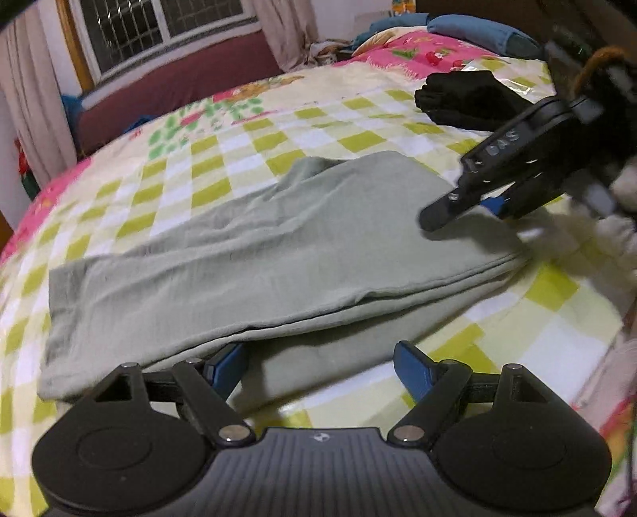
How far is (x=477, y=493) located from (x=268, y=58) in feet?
7.329

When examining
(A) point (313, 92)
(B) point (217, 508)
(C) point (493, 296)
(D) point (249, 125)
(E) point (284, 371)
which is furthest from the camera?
(A) point (313, 92)

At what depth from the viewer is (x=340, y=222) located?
0.218m

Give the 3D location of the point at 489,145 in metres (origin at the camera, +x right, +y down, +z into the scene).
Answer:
(0.098, -0.075, 0.139)

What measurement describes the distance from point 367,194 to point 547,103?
16.1 centimetres

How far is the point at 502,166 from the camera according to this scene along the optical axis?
0.136 metres

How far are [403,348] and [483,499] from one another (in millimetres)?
92

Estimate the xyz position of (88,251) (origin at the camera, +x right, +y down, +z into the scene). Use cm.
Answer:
(-30.4, -3.1, 30.1)

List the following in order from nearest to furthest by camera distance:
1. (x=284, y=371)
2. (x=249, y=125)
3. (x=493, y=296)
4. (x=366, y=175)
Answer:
(x=284, y=371) < (x=493, y=296) < (x=366, y=175) < (x=249, y=125)

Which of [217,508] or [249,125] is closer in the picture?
[217,508]

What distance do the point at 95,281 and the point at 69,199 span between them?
569 millimetres

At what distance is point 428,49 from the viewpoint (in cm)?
66.8

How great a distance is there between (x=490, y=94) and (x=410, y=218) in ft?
1.168

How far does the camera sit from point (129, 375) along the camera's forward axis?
0.080m

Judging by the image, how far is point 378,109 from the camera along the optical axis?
1.696ft

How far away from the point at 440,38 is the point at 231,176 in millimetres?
879

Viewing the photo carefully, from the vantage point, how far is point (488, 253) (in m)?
0.181

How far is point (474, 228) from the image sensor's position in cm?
19.9

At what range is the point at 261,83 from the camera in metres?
0.935

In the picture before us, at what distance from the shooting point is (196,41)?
4.863ft

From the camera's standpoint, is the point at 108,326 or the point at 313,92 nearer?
the point at 108,326

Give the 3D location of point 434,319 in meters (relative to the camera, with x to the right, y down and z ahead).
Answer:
(0.066, 0.026, 0.161)

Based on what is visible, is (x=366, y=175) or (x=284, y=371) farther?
(x=366, y=175)
